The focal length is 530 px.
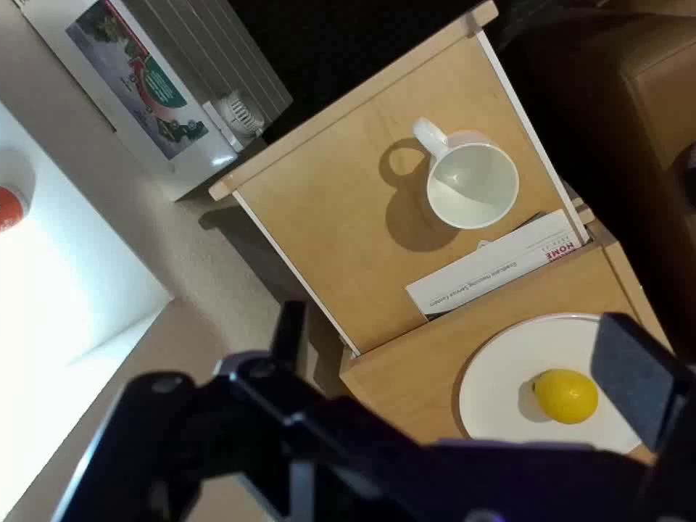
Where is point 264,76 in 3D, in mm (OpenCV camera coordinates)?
(-169, -373, 1082)

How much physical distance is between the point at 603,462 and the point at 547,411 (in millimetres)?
681

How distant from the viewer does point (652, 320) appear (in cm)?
67.0

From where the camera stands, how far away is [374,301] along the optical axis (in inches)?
29.39

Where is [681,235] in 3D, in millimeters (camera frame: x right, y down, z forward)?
(425, -33, 666)

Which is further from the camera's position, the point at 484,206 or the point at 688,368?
the point at 484,206

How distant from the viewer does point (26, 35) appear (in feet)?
2.327

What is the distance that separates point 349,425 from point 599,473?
43 millimetres

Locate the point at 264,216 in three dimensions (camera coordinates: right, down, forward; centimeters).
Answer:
(-11.0, -5.9, 70.6)

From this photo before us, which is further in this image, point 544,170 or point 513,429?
point 513,429

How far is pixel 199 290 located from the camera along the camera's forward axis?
2.550 ft

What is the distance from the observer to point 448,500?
71mm

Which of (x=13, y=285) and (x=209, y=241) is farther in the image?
(x=209, y=241)

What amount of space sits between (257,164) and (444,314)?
1.063 feet

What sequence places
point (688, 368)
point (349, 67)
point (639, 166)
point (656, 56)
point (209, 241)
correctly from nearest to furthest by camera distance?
point (688, 368) < point (656, 56) < point (639, 166) < point (209, 241) < point (349, 67)

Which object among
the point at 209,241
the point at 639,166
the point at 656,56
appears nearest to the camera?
the point at 656,56

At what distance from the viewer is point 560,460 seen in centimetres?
9.2

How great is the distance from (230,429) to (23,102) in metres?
0.684

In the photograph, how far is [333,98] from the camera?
4.297 feet

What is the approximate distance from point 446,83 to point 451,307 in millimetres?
299

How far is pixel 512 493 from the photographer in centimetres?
8.0

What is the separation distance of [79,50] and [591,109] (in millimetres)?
717

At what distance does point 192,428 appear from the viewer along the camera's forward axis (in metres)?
0.106
